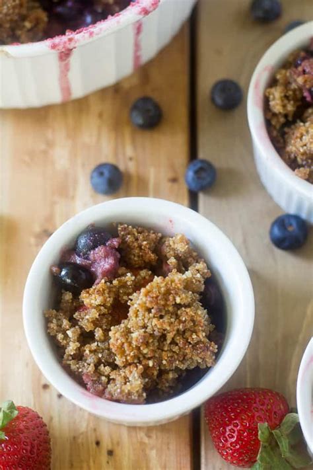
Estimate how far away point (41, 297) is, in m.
0.485
